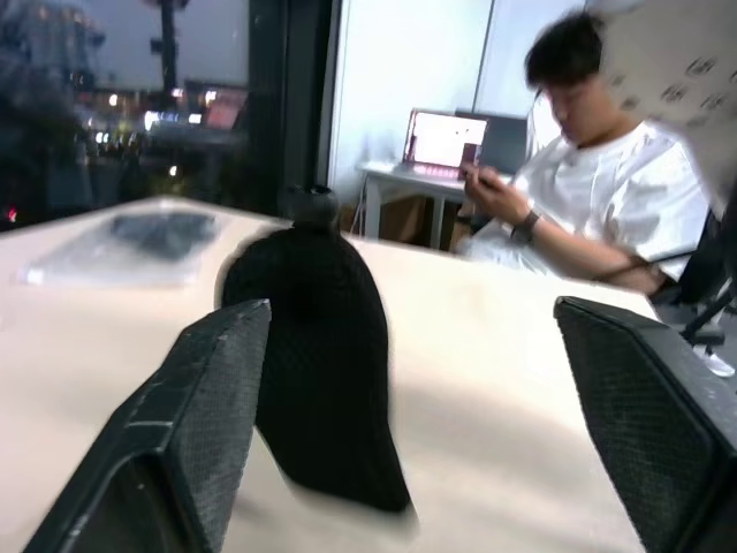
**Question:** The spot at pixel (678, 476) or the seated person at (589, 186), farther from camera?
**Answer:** The seated person at (589, 186).

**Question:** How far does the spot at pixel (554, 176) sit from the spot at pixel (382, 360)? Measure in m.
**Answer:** 0.923 meters.

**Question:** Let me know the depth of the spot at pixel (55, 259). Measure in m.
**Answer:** 0.530 meters.

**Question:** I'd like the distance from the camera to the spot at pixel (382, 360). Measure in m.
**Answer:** 0.145 meters.

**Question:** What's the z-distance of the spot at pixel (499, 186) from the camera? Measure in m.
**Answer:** 0.878 meters.

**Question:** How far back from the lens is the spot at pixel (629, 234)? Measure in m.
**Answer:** 0.854 meters.

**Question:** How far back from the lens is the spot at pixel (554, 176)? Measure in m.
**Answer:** 0.949 meters.

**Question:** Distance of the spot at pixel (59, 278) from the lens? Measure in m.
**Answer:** 0.489 meters.

